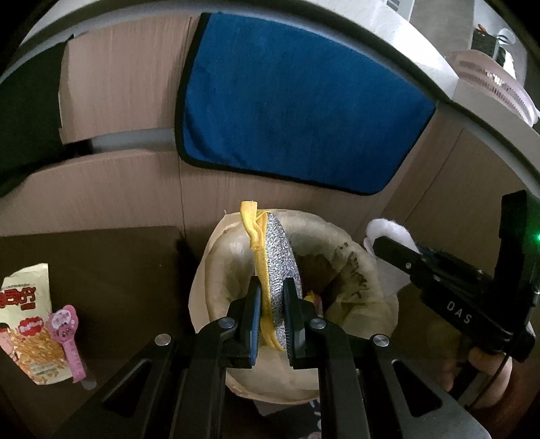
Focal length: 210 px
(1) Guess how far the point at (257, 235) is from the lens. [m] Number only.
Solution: 0.114
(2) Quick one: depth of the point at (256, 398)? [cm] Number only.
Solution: 15.7
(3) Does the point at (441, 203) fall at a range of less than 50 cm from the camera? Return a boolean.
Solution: True
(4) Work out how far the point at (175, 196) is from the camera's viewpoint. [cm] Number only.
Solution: 25.0
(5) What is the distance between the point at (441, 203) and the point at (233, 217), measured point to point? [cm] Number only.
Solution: 36.1
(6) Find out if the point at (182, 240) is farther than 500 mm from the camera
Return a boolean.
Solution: False
